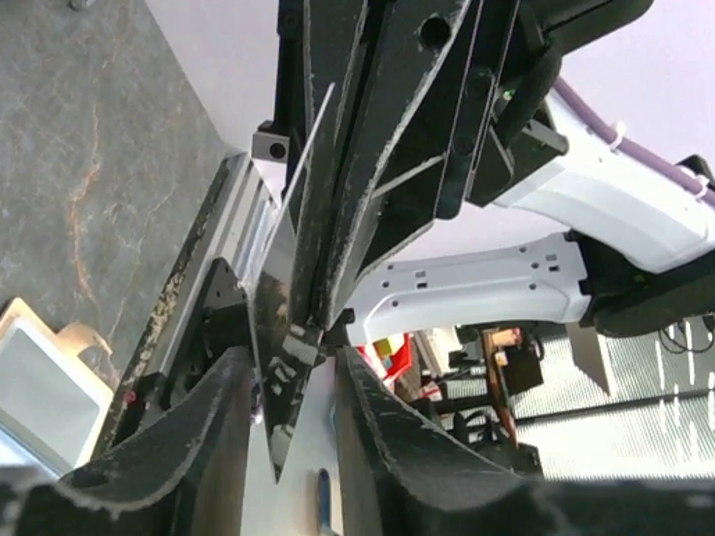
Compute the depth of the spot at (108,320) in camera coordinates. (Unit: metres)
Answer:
0.443 m
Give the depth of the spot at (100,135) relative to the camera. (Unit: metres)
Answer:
0.491 m
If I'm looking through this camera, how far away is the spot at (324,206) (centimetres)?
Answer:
14.8 cm
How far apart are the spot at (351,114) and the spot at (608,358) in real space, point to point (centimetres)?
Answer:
112.4 cm
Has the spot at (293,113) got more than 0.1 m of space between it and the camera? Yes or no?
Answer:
yes
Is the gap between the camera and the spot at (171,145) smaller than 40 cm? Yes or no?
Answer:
no
